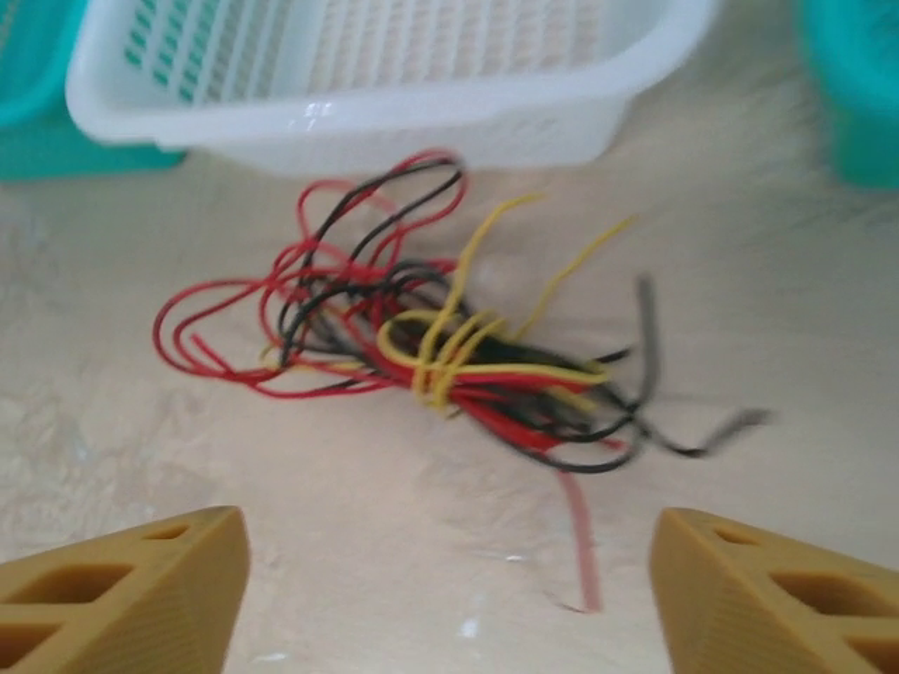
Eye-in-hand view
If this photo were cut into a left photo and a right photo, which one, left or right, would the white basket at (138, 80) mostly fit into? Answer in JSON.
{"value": "left"}
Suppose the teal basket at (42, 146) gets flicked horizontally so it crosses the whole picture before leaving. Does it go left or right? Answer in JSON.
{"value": "right"}
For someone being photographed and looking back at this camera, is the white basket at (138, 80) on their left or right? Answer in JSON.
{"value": "right"}
